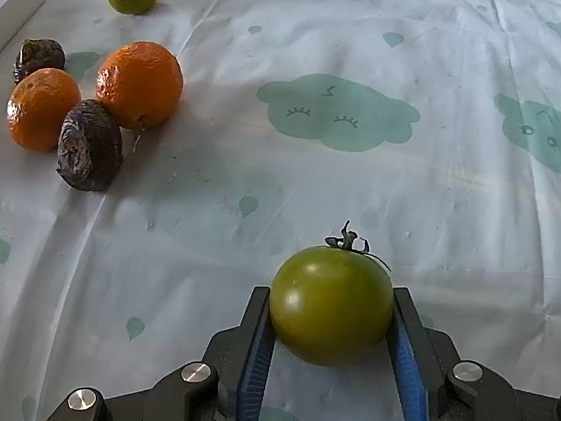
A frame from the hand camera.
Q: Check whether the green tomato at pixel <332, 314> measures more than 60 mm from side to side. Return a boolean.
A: false
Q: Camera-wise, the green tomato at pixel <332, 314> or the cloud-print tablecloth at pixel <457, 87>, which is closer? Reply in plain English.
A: The nearer one is the green tomato.
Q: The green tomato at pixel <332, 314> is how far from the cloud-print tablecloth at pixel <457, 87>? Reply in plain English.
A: Around 136 mm.
